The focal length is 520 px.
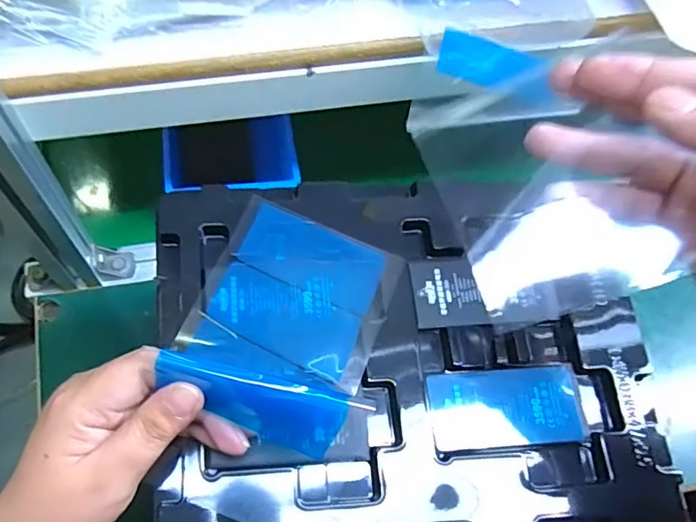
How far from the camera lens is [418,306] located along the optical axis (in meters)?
0.317

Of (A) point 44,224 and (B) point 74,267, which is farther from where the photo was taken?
(B) point 74,267

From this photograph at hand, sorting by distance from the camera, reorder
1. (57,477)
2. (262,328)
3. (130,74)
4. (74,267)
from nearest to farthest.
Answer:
(57,477) → (262,328) → (130,74) → (74,267)

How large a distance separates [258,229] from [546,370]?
0.187m

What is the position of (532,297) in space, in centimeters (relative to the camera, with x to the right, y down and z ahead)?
(10.9, 2.6, 33.1)

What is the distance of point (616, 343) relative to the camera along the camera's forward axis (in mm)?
320

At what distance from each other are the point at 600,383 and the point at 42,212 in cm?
41.1

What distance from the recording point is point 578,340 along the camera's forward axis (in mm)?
320

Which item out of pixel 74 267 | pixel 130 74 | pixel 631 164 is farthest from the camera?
pixel 74 267

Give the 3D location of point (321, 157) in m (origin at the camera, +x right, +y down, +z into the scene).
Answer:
(-0.033, -0.103, 0.569)

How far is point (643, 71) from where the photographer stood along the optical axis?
24.0cm

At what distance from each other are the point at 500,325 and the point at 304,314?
0.387 ft

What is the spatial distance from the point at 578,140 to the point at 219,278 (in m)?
0.190

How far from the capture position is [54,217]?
0.404 meters

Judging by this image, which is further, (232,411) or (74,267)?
(74,267)

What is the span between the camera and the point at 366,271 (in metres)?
0.317

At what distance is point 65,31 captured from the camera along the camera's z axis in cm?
34.3

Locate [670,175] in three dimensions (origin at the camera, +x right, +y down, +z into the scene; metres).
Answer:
(0.134, -0.033, 0.249)

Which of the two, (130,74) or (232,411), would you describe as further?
(130,74)

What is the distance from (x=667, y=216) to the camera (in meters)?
0.252

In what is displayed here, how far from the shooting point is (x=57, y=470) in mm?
200

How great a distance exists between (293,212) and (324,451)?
14.3cm

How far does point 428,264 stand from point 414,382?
76 mm
